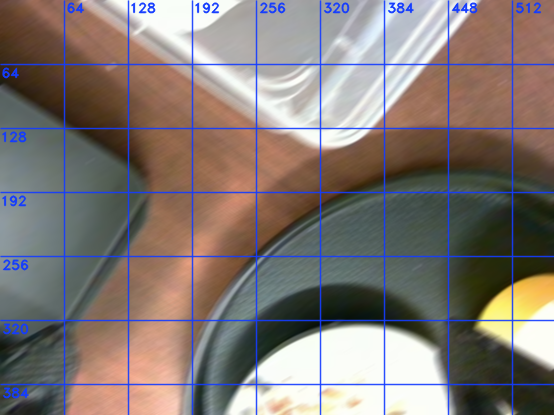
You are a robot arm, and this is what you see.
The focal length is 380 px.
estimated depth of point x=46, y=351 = 0.080 metres
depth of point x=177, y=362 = 0.275 metres
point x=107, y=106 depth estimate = 0.230 metres
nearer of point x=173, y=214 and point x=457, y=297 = point x=173, y=214
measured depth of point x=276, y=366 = 0.271 metres
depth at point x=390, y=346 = 0.279 metres
